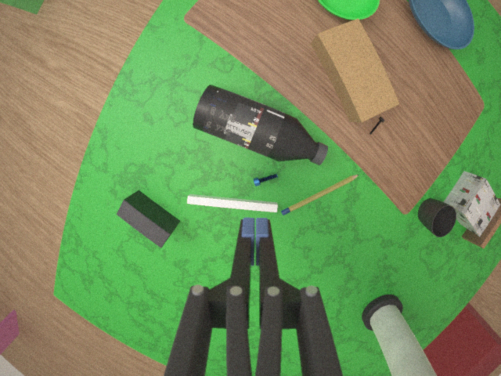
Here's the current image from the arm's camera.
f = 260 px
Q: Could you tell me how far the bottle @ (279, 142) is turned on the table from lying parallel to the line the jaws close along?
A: 22 degrees
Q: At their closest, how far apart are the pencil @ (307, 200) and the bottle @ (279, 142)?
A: 51 millimeters
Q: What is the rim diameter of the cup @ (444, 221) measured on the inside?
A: 55 millimeters
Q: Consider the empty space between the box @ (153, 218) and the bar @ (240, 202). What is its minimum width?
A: 38 millimeters
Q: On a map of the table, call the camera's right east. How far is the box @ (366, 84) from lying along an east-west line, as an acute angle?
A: 62 degrees
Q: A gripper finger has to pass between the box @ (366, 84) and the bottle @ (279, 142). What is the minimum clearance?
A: 54 millimeters
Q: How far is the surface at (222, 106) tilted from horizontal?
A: 17 degrees
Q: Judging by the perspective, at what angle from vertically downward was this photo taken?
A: 15 degrees
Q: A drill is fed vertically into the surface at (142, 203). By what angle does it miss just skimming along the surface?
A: 0 degrees
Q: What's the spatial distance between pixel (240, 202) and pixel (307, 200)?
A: 101 millimeters
